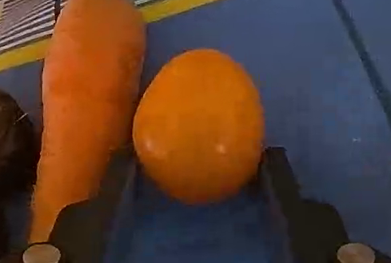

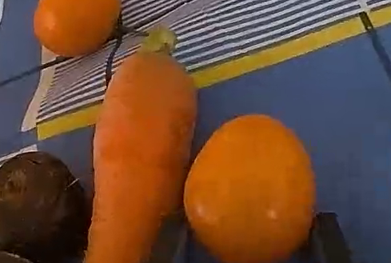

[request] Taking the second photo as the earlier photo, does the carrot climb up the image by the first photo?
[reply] yes
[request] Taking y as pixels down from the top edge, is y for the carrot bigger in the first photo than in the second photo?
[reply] no
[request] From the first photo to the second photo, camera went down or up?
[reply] up
